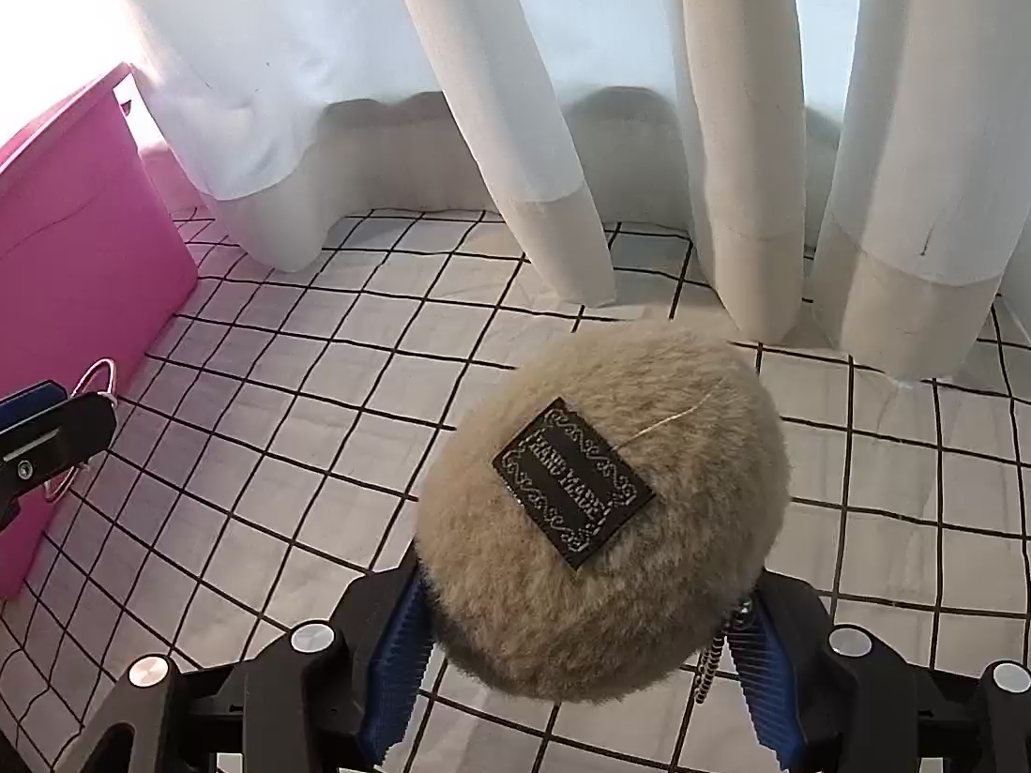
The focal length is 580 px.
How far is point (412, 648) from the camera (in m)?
0.087
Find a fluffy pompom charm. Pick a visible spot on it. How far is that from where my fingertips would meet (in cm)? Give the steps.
Where the fingertips would meet: at (585, 553), depth ≈ 12.9 cm
Fluffy pompom charm: at (601, 507), depth ≈ 8.4 cm
Ahead = object depth - fingertip depth = 8.4 - 12.9 = -4.5 cm
Right of the fingertips ≈ 0.2 cm
Down from the fingertips ≈ -2.0 cm
Straight-line distance = √(ahead² + right² + down²) = √((-4.5)² + 0.2² + (-2.0)²) = 4.9 cm
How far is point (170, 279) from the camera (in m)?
0.341
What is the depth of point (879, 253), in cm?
20.5
